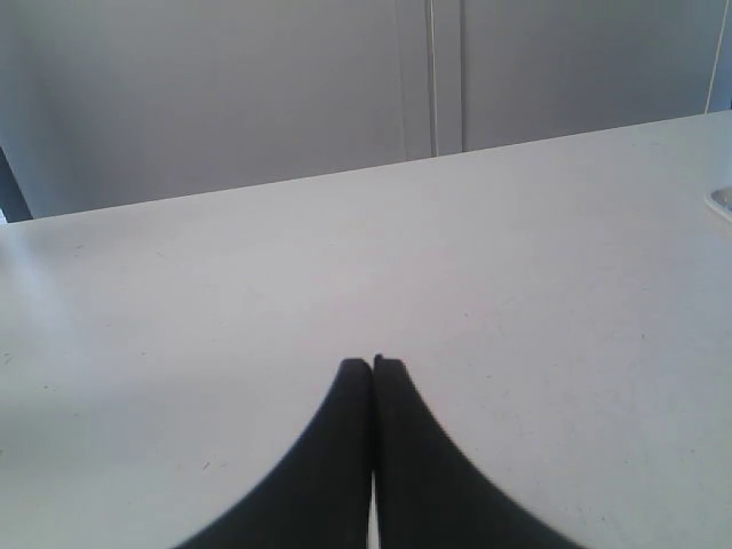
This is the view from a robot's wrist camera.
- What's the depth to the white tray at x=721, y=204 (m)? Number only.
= 0.530
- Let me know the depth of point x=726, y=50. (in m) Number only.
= 1.011
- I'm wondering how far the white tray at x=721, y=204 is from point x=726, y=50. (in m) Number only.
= 0.654
